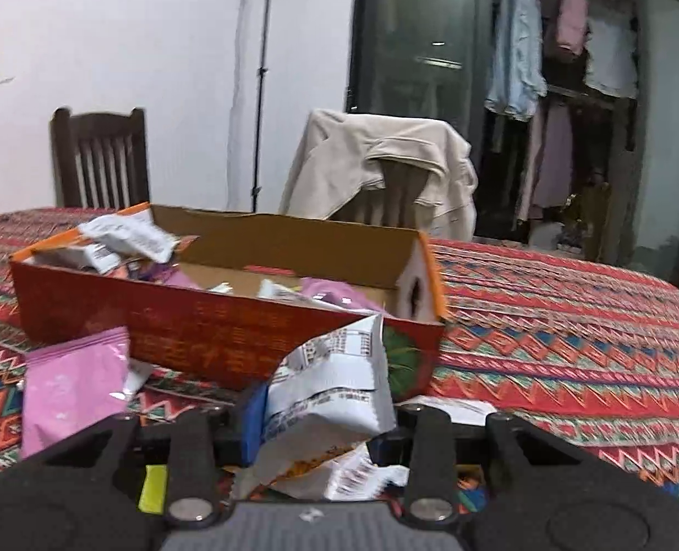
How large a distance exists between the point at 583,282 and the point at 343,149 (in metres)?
0.797

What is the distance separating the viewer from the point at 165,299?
228 mm

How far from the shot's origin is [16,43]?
0.560 m

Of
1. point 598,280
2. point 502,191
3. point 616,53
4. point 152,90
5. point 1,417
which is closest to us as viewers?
point 1,417

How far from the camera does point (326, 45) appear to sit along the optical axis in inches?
66.81

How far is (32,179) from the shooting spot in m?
0.716

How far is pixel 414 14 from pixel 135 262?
2029 millimetres

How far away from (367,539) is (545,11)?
3065 millimetres

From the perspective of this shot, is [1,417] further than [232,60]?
No

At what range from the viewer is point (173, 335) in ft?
0.781

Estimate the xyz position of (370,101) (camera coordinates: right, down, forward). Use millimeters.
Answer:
(157, -851, 1874)

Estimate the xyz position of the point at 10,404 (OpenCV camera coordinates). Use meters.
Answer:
(-0.212, 0.082, 0.190)

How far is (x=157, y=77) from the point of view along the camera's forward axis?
1157 mm

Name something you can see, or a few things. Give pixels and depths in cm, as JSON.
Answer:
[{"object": "white snack packet", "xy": [334, 380], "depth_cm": 11.5}, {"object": "pink packet", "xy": [73, 386], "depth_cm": 18.7}]

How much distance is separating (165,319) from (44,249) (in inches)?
5.82

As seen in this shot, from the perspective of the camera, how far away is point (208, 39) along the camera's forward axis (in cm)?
142.5

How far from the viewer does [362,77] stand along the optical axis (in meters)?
1.818

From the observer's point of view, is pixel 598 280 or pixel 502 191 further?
pixel 502 191
